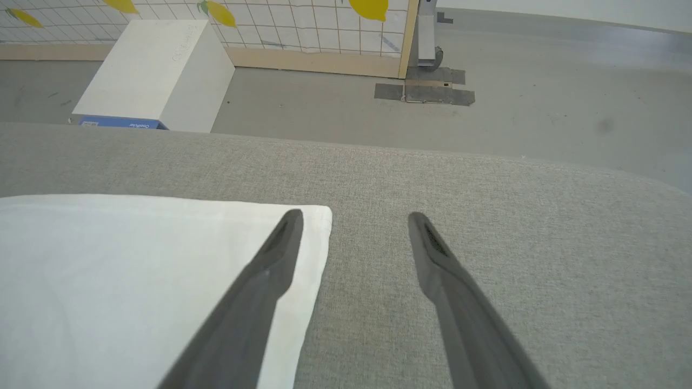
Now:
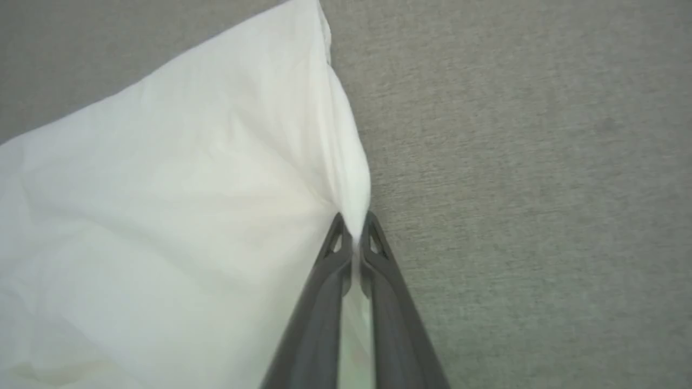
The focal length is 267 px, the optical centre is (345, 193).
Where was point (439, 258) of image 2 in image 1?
out of view
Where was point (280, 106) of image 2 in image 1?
out of view
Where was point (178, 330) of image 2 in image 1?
out of view
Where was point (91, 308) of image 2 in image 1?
out of view
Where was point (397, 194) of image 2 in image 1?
out of view
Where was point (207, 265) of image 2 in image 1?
out of view
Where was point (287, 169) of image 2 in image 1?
out of view
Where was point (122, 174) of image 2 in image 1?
out of view
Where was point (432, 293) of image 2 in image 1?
out of view
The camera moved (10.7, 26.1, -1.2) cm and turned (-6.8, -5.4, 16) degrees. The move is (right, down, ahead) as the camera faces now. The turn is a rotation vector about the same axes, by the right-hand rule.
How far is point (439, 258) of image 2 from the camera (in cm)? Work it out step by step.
Same point in image 1: out of view, so can't triangulate
Depth by eye ~ 12.1 cm
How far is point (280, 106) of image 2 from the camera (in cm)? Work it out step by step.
Same point in image 1: out of view, so can't triangulate
Depth by eye ~ 13.5 cm
